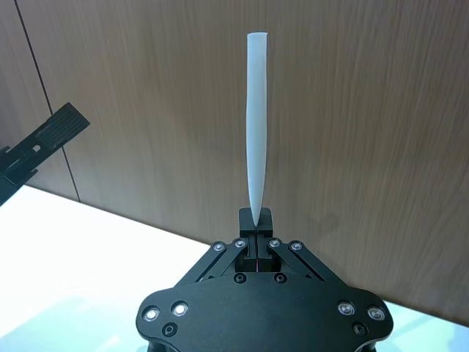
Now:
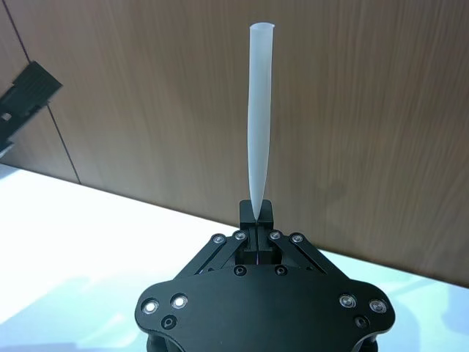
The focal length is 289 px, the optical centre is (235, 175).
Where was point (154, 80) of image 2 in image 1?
[161, 109]
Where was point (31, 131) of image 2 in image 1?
hidden
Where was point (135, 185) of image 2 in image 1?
[135, 206]
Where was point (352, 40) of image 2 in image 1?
[345, 86]
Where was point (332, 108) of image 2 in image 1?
[326, 145]
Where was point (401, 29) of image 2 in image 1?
[389, 80]
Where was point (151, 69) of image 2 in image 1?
[159, 99]
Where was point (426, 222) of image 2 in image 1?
[413, 256]
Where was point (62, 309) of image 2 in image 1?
[56, 329]
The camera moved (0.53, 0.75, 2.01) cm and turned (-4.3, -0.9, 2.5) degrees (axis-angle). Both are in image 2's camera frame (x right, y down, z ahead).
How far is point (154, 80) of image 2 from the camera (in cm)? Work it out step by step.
Match in image 1: (161, 109)
Lens distortion: small
Without the rotation = (161, 109) rotated by (4.3, 0.9, -2.5) degrees = (161, 89)
Shift in y = 89 - 80 = 9 px, too small to triangulate
Depth by eye ~ 39.3 cm
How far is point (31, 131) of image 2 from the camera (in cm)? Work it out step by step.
Match in image 1: hidden, so can't triangulate
Depth by eye ~ 61.5 cm
